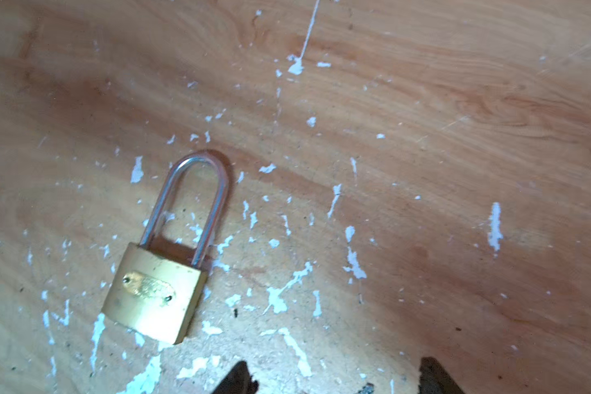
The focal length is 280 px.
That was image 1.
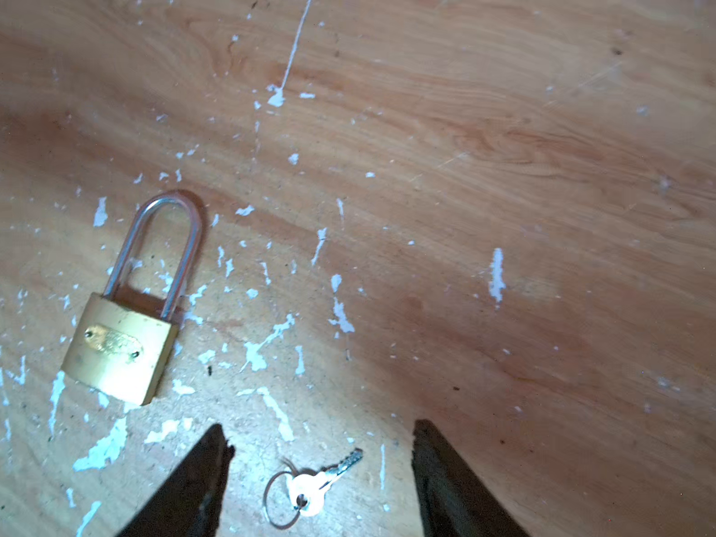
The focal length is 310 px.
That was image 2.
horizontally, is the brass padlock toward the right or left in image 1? left
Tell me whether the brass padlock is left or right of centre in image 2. left
